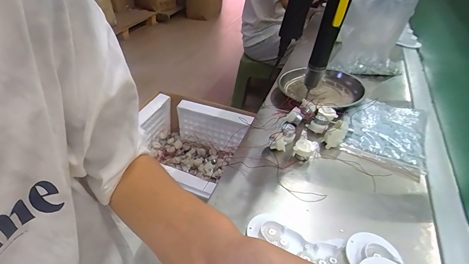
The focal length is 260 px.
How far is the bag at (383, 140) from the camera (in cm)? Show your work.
Endpoints: (338, 147), (425, 167)
Physical span ≈ 16.8 cm
Span in the image = √((425 - 338)² + (167 - 147)²) = 89 px
Distance = focal length · physical span / span in the image = 260 · 16.8 / 89 = 49.1 cm
